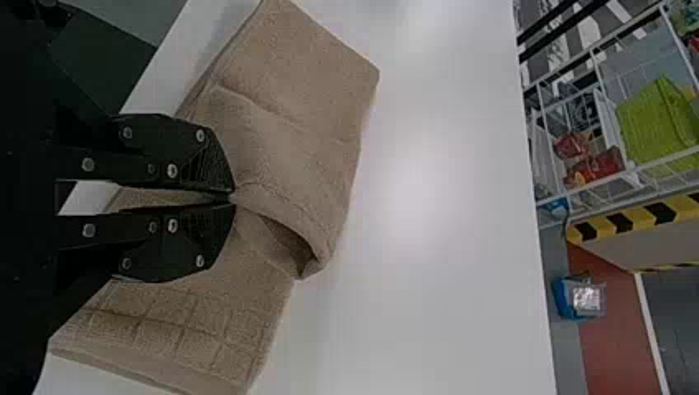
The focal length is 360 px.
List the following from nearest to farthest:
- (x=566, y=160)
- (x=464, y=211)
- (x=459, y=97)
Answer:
(x=464, y=211) → (x=459, y=97) → (x=566, y=160)

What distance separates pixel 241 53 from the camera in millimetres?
355

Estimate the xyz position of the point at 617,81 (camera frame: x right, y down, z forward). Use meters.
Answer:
(1.261, -0.551, 1.702)

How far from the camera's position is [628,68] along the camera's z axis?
69.26 inches

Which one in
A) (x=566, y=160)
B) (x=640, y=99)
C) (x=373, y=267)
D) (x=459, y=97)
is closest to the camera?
(x=373, y=267)

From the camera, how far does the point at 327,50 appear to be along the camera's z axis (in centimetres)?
43.1

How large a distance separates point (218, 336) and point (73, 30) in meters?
0.823

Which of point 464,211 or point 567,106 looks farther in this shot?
point 567,106

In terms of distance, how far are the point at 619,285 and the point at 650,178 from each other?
1422 millimetres

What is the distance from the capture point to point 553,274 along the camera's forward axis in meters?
2.046

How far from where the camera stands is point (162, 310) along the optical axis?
10.35 inches

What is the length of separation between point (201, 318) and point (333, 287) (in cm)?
13.1

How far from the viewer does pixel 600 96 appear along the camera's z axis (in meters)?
1.984

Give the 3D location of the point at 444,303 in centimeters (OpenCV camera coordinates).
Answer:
(10.9, 13.1, 43.5)

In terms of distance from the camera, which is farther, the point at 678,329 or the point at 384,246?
the point at 678,329

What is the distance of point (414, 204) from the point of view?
1.526 ft

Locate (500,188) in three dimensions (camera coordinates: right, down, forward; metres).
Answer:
(0.238, -0.012, 0.585)

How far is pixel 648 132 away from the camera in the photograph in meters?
1.383

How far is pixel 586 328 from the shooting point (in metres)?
2.120

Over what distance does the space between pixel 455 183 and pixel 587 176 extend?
1.406 metres

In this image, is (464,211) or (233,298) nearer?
(233,298)

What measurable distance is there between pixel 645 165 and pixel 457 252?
128.7 cm

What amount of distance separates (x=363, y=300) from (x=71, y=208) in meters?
0.267
